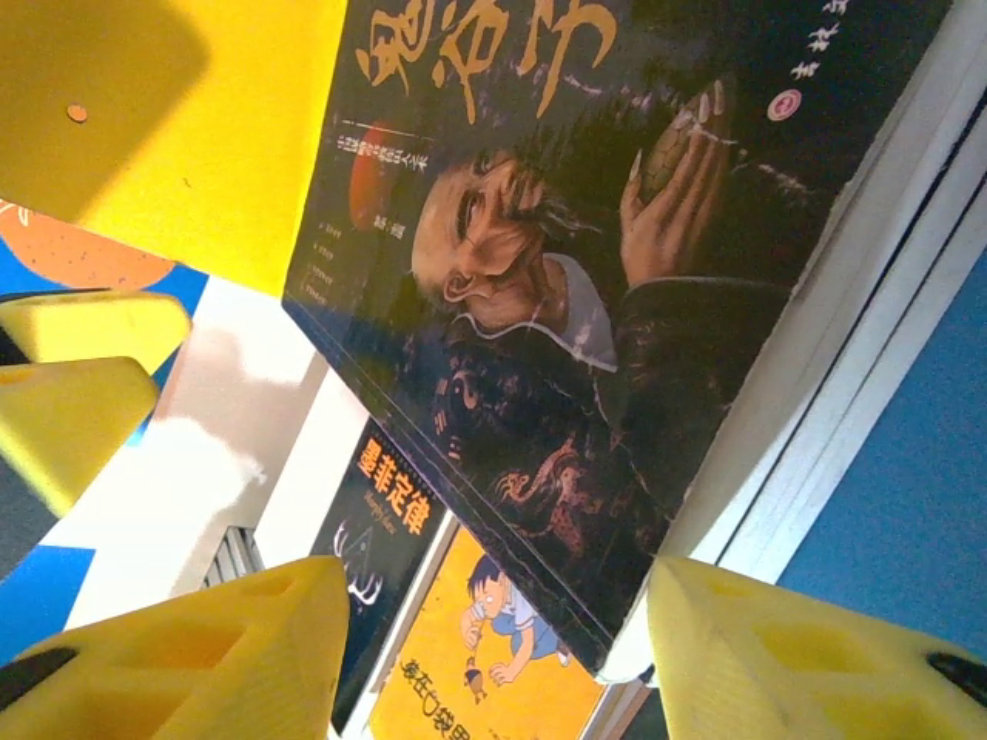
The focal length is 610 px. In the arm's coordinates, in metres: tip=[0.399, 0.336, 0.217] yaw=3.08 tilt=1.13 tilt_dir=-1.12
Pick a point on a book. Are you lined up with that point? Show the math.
Book: at (460, 682)
Where the gripper would land if lowered vertically: (560, 593)
Gap right in the picture ~ -0.226 m
Gap up in the picture ~ -0.025 m
Picture right, in the arm's axes = (cos(yaw), sin(yaw)) = (cos(3.08), sin(3.08)) = (-0.998, 0.062)
Picture up, in the arm's axes = (-sin(yaw), cos(yaw)) = (-0.062, -0.998)
Move = gap right * picture right + gap up * picture up = -0.226 * (-0.998, 0.062) + (-0.025) * (-0.062, -0.998) = (0.227, 0.011) m
New position = tip + move = (0.399, 0.336) + (0.227, 0.011) = (0.626, 0.347) m
Length of the move = sqrt(0.227**2 + 0.011**2) = 0.227 m
Lined up (within 0.02 m)? 0.227 >= 0.02, so no
